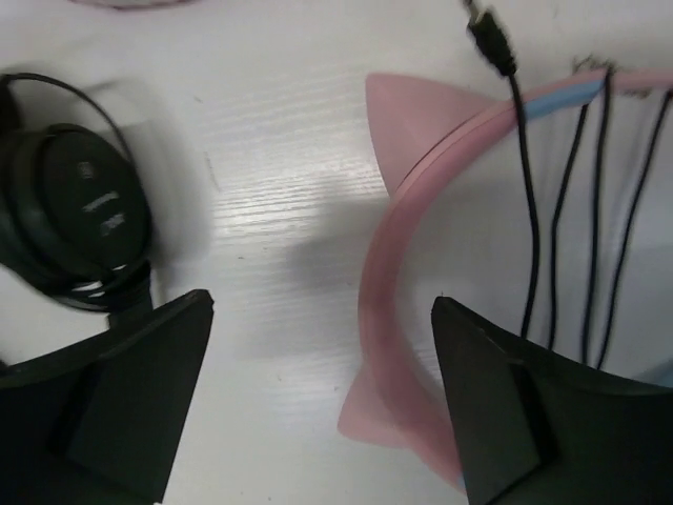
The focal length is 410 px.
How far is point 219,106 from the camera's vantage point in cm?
18.8

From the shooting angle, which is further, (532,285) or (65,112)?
(65,112)

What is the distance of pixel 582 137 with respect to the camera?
164 millimetres

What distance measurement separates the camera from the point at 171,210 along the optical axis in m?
0.203

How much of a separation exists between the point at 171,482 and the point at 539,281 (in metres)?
0.228

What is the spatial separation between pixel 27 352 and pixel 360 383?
0.194 metres

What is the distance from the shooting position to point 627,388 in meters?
0.066

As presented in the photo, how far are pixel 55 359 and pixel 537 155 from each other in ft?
0.576

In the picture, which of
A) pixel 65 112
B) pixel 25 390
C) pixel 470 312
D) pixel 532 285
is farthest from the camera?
pixel 65 112

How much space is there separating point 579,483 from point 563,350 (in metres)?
0.136

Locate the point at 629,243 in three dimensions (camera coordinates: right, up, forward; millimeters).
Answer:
(121, 5, 169)

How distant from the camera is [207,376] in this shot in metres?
0.218

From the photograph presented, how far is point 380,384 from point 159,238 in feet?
0.424

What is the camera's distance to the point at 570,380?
7.0 centimetres

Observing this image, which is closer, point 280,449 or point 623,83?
point 623,83

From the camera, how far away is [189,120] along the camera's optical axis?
0.192 metres

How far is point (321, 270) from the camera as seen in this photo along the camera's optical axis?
0.640ft

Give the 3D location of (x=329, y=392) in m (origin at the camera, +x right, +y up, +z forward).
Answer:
(-0.003, -0.069, 0.207)

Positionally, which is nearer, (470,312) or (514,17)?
(470,312)

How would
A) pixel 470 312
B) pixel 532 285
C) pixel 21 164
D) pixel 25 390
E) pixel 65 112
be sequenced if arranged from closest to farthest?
pixel 25 390 → pixel 470 312 → pixel 21 164 → pixel 532 285 → pixel 65 112

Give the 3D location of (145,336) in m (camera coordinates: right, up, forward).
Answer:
(-0.048, -0.020, 0.103)

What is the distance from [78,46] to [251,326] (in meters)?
0.158

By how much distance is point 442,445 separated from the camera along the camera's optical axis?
0.588 feet
